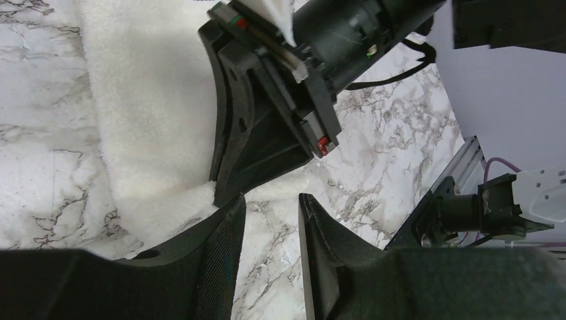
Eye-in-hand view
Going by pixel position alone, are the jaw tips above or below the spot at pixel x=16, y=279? The jaw tips appear above the spot at pixel x=16, y=279 in the 2D image.
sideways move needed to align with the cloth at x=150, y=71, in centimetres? It comes to 10.1cm to the left.
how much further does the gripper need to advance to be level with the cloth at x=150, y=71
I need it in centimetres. Approx. 12.5cm.
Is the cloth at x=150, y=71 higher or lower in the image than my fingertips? In the image, the cloth at x=150, y=71 appears higher than the fingertips.
